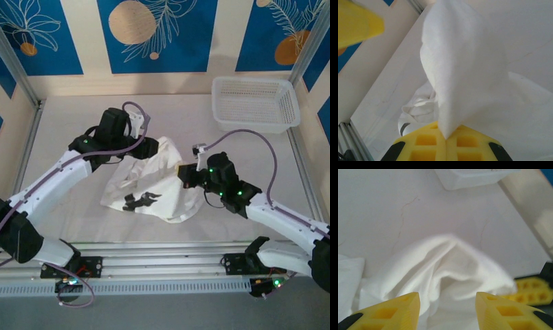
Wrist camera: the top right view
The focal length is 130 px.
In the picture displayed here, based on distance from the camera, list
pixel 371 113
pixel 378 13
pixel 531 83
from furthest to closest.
pixel 378 13 → pixel 371 113 → pixel 531 83

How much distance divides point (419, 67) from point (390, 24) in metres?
0.382

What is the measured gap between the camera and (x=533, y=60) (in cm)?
26.3

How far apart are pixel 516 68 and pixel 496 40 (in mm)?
95

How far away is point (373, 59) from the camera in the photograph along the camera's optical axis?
25.84 inches

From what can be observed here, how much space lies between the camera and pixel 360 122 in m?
0.512

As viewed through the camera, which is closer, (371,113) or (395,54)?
(371,113)

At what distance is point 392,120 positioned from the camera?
0.411 m

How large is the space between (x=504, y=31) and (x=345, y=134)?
689mm

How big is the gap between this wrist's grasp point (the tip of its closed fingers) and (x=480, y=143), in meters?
0.034

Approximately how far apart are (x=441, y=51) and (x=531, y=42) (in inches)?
11.13

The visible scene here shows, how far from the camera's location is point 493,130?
0.704 ft

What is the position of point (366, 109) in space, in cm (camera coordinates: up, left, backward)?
(-11.9, 31.8, -53.5)

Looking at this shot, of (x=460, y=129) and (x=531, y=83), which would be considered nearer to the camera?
(x=460, y=129)

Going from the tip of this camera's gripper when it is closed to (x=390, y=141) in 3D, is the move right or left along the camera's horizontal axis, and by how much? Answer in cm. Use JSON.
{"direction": "left", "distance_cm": 15.7}

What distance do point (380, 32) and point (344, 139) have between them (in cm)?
57.5

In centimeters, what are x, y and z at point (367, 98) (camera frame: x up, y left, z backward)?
(-7.8, 34.3, -58.2)

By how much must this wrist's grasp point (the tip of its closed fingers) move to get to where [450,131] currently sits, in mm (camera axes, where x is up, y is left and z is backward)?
(5, -2, 21)

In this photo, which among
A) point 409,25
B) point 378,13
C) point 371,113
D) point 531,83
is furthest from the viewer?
point 409,25

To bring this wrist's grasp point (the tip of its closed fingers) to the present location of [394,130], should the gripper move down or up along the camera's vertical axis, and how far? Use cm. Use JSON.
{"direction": "down", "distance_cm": 11.2}

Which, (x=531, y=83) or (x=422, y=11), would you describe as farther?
(x=422, y=11)

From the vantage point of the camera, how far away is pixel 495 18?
0.382 metres

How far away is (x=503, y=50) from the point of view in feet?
0.990

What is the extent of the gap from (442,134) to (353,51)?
68.3 cm

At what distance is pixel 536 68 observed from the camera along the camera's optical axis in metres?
0.251

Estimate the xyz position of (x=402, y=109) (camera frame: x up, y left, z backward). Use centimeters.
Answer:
(-7.9, 11.6, -36.1)

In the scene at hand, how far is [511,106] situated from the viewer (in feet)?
0.732
